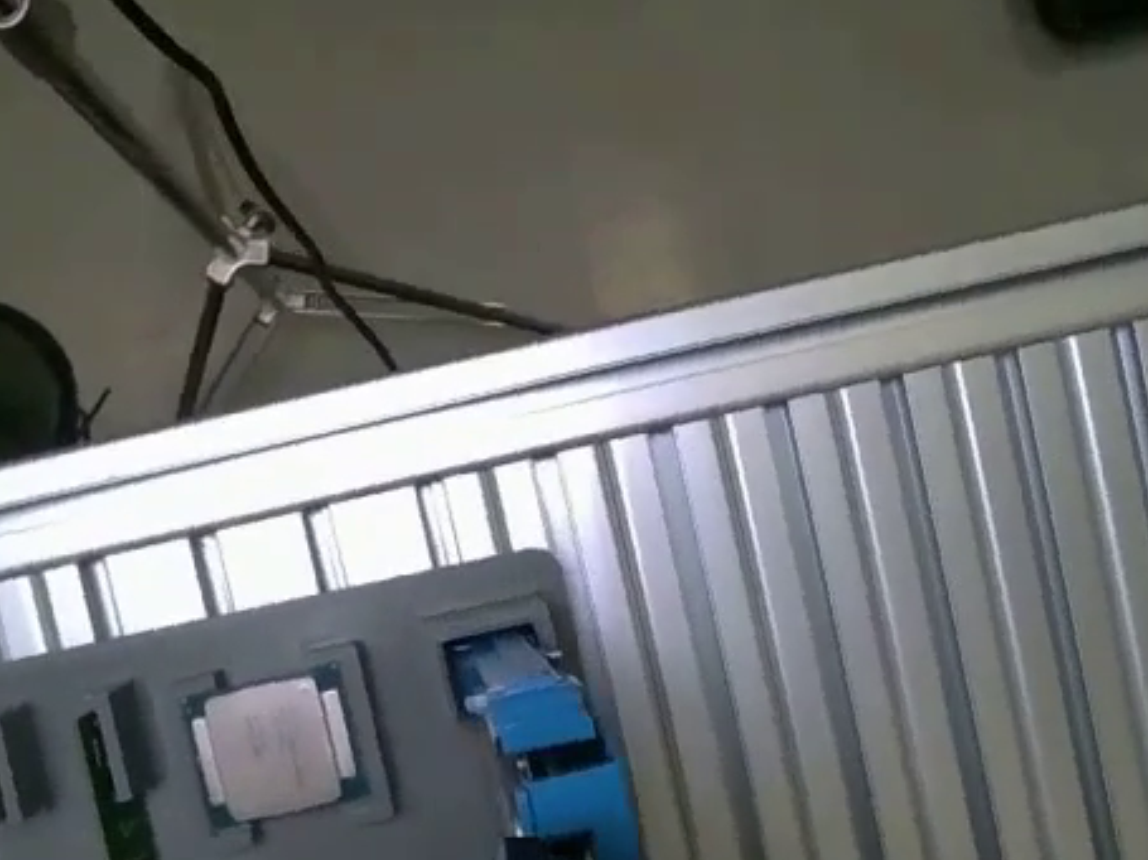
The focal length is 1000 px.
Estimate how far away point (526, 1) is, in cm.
114.3
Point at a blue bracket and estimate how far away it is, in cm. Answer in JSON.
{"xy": [571, 793], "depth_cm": 17.9}
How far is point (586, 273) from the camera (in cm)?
114.5
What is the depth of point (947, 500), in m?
0.338
